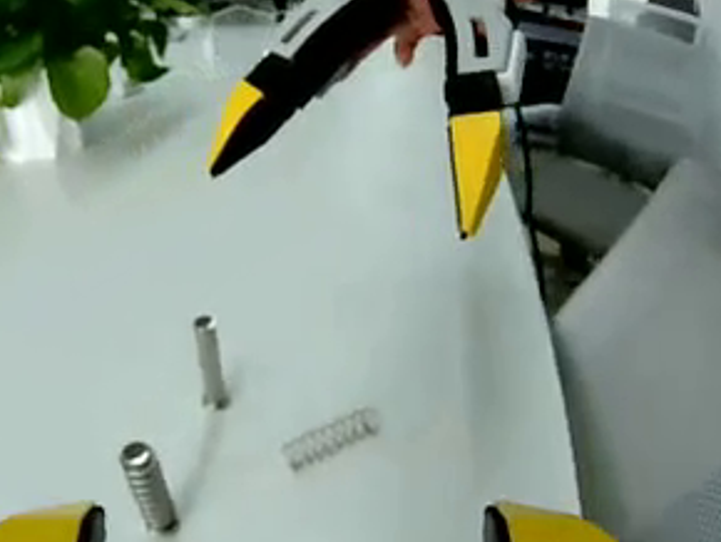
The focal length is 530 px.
**If you measured straight from the spot at (287,471) to the spot at (83,200) with a ruler, what would you get (inches)? Use a full sentence.**
In the real scene, the spot at (287,471) and the spot at (83,200) are separated by 15.1 inches, point to point.

**Say the depth of the spot at (558,53). In inches, please. Tell me briefly.**
The spot at (558,53) sits 99.1 inches from the camera.

**How much distance separates the camera from the spot at (622,133) (inches)? Use a full sentence.**
From the lens, the spot at (622,133) is about 60.8 inches away.

**Does the gap between the lens and the spot at (645,538) exceed 5 inches? Yes or no?**
Yes.

**Has the spot at (155,234) got more than 10 inches of space between it and the camera? Yes or no?**
Yes.

**From this vantage point, how far off is the spot at (95,491) (inches)? Use a full sentence.**
From the viewpoint of this photo, the spot at (95,491) is 8.8 inches away.

**camera to the spot at (83,200) distance pls
In inches, please. Tell me briefly.**
The depth at the spot at (83,200) is 19.1 inches.

**For this image, determine the depth of the spot at (287,471). In inches, please. Tell me briefly.**
The spot at (287,471) sits 9.9 inches from the camera.

